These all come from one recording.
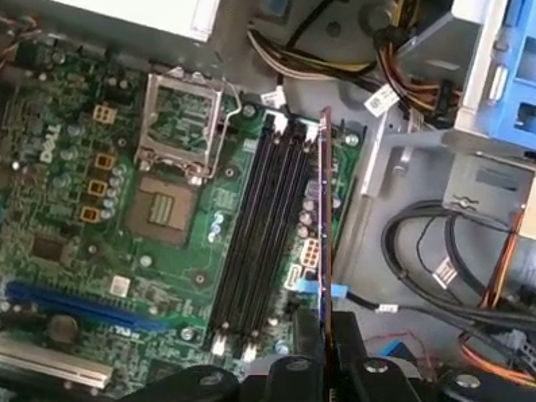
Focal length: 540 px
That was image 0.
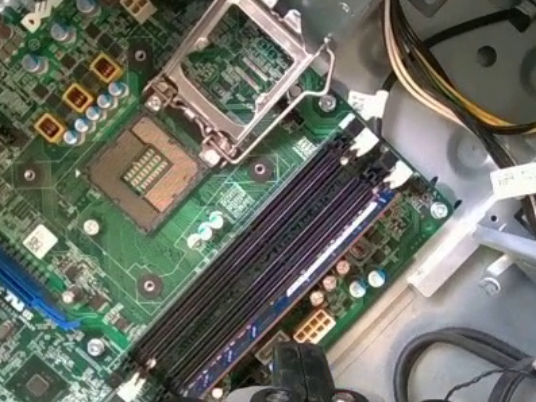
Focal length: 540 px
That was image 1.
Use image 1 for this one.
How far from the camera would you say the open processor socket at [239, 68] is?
242 mm
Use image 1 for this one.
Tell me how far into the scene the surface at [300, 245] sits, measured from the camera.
243 mm
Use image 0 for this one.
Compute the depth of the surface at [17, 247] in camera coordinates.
369 mm
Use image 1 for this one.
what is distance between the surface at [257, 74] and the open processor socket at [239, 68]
9 mm
